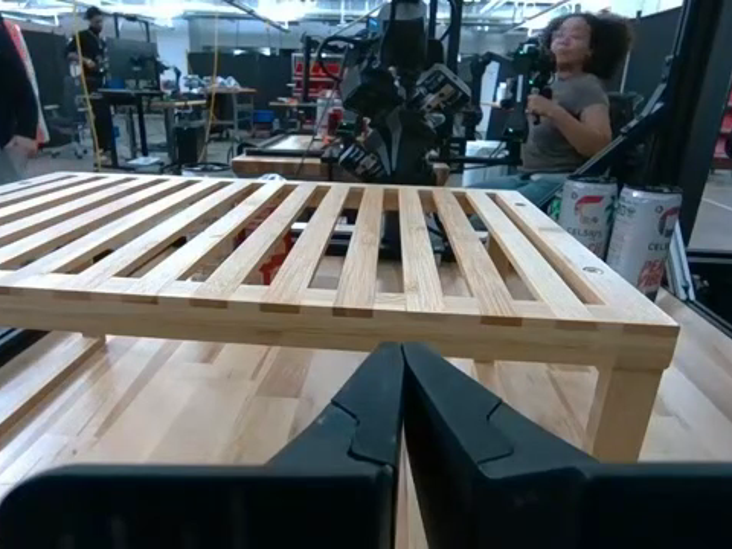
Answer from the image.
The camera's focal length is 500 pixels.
Input: Point (317, 148) is how far from the camera in m? No need to be exact. Leave out the unit.
Output: 2.02
Input: How far off is point (124, 223) from whoever took this picture in m? No need to be exact. Leave out the unit.
Output: 0.28
Input: Is it point (470, 343) or point (249, 157) that's closer to the camera?
Output: point (470, 343)
Input: Tell me the distance from the camera to point (382, 397). Answer in m. No need to be exact. Leave out the unit.
Output: 0.08
Input: Not the pixel distance, the real one: how far is point (382, 397) from point (317, 148) in m? No need to be exact. Leave out the unit.
Output: 2.02
